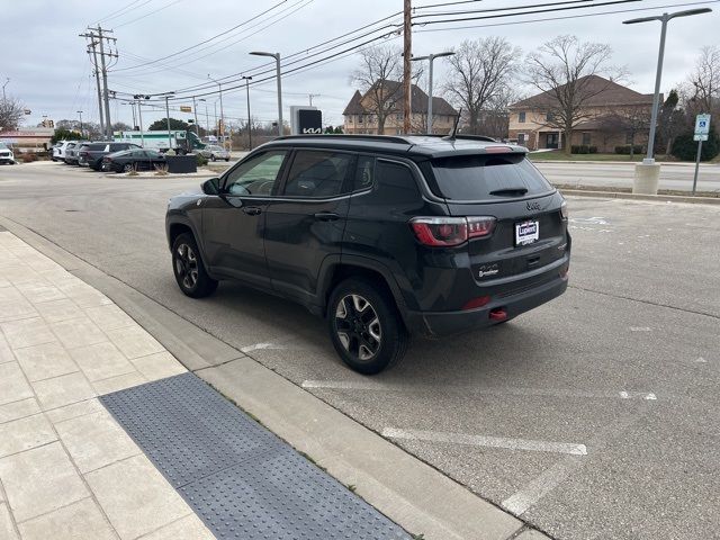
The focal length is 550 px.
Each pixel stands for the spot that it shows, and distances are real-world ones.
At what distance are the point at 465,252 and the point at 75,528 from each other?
2.65 metres

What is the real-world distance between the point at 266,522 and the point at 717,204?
16353 millimetres

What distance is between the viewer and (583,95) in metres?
65.5

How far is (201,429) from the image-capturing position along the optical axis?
3.46m

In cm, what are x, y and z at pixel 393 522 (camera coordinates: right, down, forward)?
(16, 121, 264)

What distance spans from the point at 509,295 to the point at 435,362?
0.92 m

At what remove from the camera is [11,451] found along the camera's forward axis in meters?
3.16

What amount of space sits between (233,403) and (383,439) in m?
1.10

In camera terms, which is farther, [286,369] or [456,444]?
[286,369]

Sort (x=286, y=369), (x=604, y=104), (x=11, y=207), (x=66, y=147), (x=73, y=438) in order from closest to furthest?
(x=73, y=438)
(x=286, y=369)
(x=11, y=207)
(x=66, y=147)
(x=604, y=104)

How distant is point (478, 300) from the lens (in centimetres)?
374

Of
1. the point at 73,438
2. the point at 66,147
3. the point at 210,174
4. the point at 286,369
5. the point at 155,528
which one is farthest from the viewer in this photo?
the point at 66,147

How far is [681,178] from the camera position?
25438 mm

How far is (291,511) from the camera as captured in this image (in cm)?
271

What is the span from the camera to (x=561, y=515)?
2688 mm

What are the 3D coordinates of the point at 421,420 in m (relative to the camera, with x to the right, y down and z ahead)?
(0.40, 0.99, 3.61)

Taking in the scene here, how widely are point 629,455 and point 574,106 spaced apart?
67333 mm

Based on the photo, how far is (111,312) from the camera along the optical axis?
568 cm

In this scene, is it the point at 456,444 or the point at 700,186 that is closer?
the point at 456,444

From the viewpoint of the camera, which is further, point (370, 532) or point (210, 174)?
point (210, 174)

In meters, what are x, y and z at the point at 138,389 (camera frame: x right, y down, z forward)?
(-1.60, 0.87, 3.97)

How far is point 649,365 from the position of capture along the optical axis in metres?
4.42

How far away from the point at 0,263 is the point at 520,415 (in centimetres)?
756
